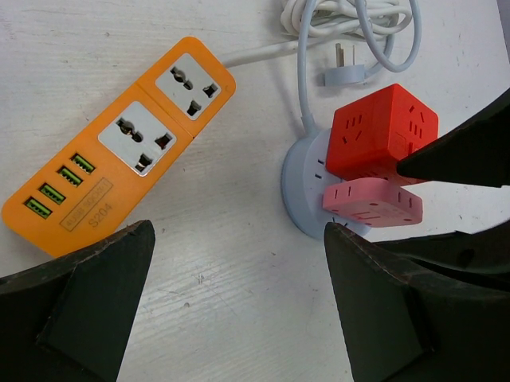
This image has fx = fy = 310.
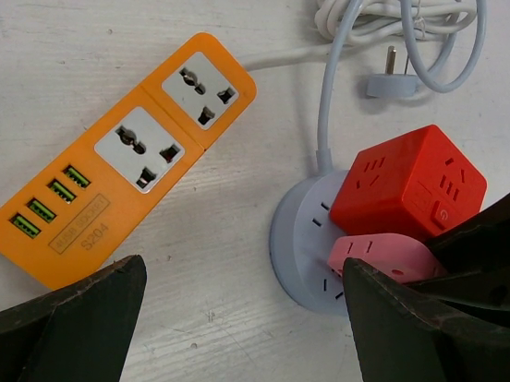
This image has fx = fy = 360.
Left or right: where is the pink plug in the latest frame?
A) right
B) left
A)
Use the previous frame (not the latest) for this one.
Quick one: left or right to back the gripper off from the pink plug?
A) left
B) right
A)
